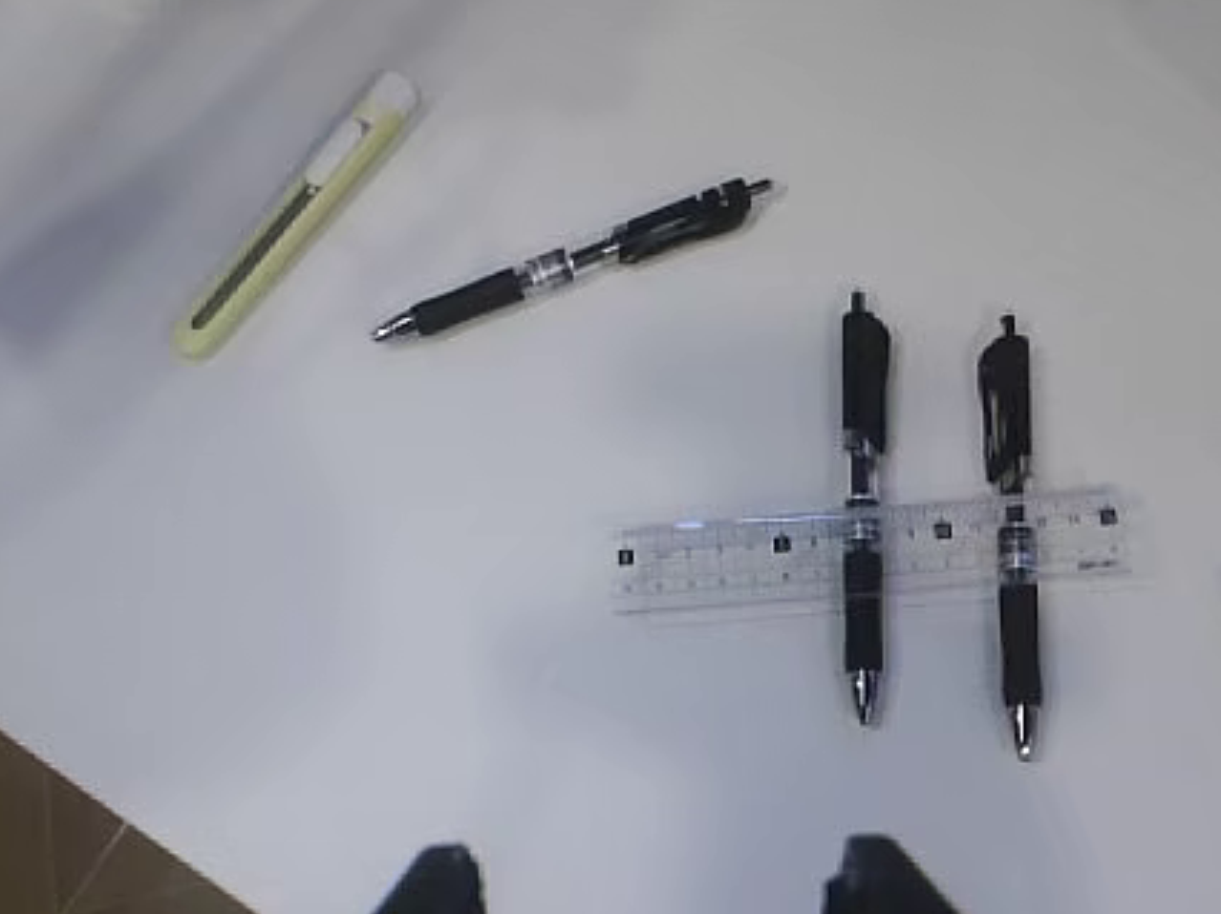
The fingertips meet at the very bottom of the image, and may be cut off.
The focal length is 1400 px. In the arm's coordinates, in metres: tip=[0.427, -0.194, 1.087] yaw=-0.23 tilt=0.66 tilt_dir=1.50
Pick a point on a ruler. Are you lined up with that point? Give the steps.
Ruler: at (935, 548)
Where the gripper would land if lowered vertically: (749, 901)
Gap right in the image ≈ 0.061 m
Gap up in the image ≈ 0.107 m
Image right, in the arm's axes = (cos(yaw), sin(yaw)) = (cos(-0.23), sin(-0.23)) = (0.974, -0.228)
Image up, in the arm's axes = (-sin(yaw), cos(yaw)) = (0.228, 0.974)
Move = gap right × image right + gap up × image up = 0.061 × (0.974, -0.228) + 0.107 × (0.228, 0.974) = (0.084, 0.090) m
New position = tip + move = (0.427, -0.194) + (0.084, 0.090) = (0.511, -0.104) m
Distance to move = √(0.084² + 0.090²) = 0.123 m
Lined up (within 0.02 m)? 0.123 ≥ 0.02, so no
